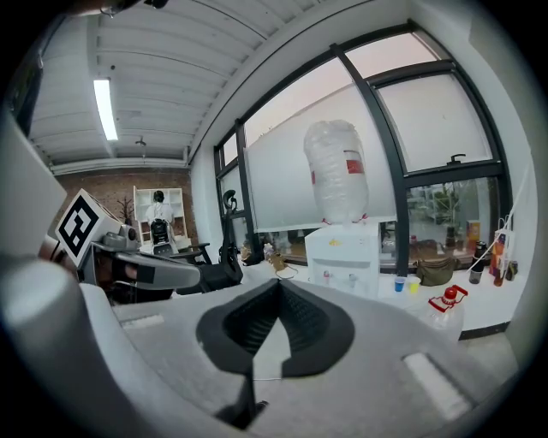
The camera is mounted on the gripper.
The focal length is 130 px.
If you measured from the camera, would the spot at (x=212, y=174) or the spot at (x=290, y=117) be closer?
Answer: The spot at (x=290, y=117).
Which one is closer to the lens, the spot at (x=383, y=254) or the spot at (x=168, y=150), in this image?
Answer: The spot at (x=383, y=254).
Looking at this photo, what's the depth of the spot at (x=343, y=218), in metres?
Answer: Around 0.51 m.
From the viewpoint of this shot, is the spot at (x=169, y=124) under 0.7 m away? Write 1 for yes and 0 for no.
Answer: 0
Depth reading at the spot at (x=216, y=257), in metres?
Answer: Around 2.33 m.
